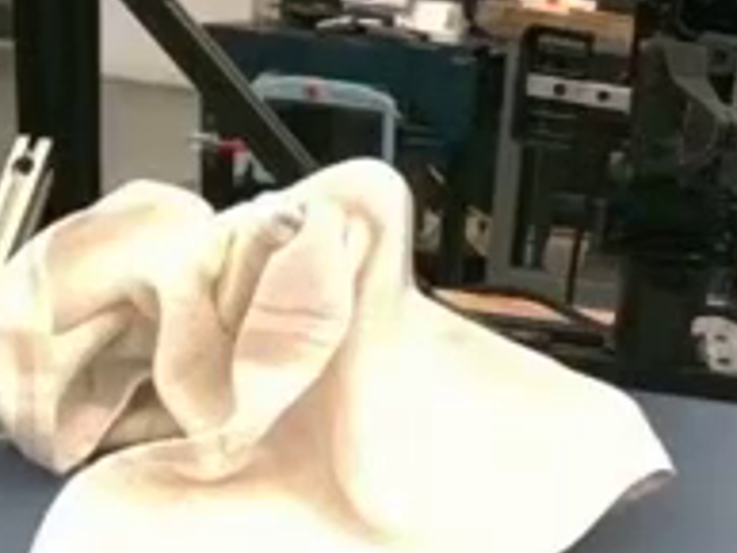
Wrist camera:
the spot at (40, 24) camera distance:
789 millimeters
the spot at (40, 24) to the spot at (139, 310) dist:
248 millimeters
the spot at (498, 406) distance from the spot at (280, 70):
2465 millimeters
depth to the spot at (677, 524):
555 millimeters
the spot at (280, 70) camera distance:
2974 millimeters
real distance the spot at (677, 524) to the spot at (24, 467):
292 millimeters
lens-to-spot at (24, 467) distance:
590 millimeters
